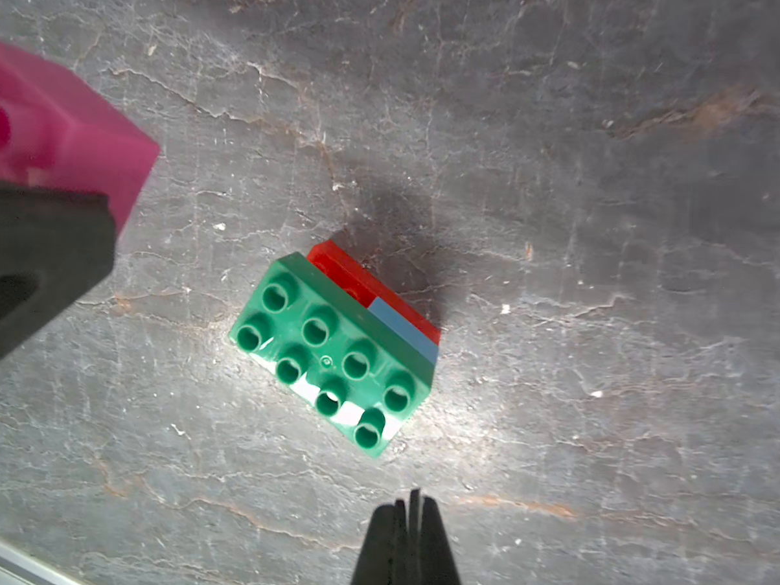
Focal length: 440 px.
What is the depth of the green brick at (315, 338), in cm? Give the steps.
Real span ≈ 6.1 cm
Edge pixels: (256, 289), (408, 416)
Span in pixels = √((408 - 256)² + (416 - 289)²) = 198 px
Depth = focal length · real span / span in pixels = 440 · 6.1 / 198 = 13.6 cm
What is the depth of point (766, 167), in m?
0.164
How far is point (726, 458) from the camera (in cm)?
18.6
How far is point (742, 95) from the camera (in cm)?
16.0
